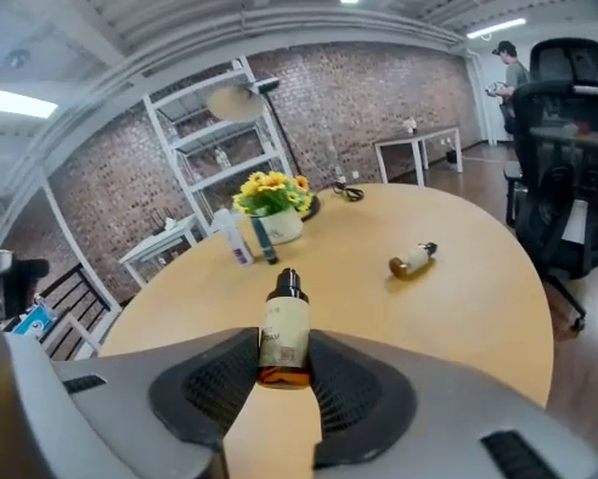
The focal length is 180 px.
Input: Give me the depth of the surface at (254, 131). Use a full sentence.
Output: In camera coordinates, the surface at (254, 131) has a depth of 6.8 feet.
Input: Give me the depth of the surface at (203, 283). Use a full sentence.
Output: In camera coordinates, the surface at (203, 283) has a depth of 1.4 feet.
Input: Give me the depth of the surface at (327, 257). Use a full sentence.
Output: In camera coordinates, the surface at (327, 257) has a depth of 1.2 feet.
